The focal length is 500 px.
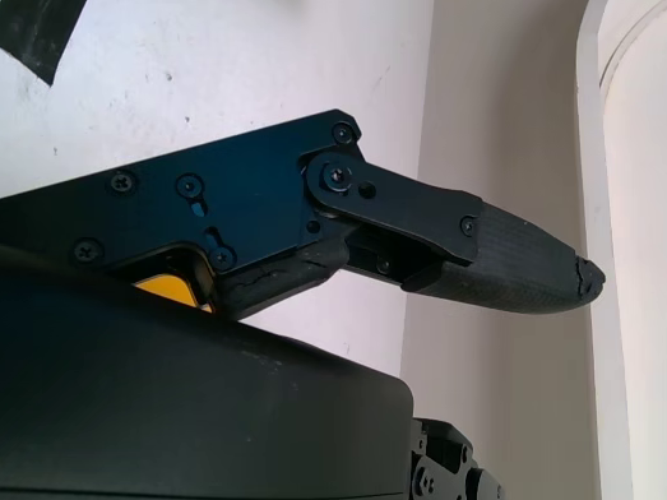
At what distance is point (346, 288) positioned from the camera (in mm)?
530

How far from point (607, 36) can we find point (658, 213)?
0.42m

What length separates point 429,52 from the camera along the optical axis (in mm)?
912

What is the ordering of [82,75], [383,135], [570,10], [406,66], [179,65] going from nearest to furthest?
[82,75], [179,65], [383,135], [406,66], [570,10]

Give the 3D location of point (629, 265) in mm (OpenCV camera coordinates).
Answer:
(528, 28, 854)

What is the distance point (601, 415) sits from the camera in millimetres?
591

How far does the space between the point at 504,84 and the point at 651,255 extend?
1.335ft

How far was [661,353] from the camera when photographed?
76.2cm

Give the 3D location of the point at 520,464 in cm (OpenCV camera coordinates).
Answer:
(24.1, 27.7, 62.3)

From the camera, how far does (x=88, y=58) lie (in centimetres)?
25.0

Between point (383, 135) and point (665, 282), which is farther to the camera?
point (665, 282)

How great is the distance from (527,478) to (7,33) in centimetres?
67.1

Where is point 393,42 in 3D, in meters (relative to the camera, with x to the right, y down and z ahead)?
(0.086, -0.295, 0.714)

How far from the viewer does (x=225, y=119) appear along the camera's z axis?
347 millimetres

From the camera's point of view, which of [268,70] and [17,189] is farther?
[268,70]

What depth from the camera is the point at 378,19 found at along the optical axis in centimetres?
65.4

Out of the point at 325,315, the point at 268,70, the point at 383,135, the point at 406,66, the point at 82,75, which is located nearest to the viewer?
the point at 82,75

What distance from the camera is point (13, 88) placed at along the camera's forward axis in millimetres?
216

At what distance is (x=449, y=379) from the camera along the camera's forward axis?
0.67m

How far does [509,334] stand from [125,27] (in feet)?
1.95

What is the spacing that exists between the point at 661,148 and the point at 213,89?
0.95 metres

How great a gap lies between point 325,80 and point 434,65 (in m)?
0.49

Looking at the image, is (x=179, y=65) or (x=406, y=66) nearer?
(x=179, y=65)
